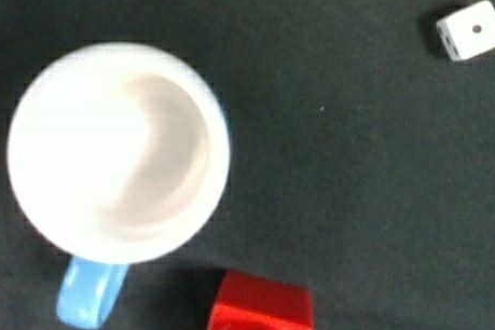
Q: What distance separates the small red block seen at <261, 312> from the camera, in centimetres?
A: 20.3 cm.
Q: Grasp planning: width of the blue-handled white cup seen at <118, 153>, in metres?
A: 0.061 m.
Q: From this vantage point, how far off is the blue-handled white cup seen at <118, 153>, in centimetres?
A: 22.6 cm.
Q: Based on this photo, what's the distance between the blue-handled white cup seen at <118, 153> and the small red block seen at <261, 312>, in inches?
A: 2.8 in.
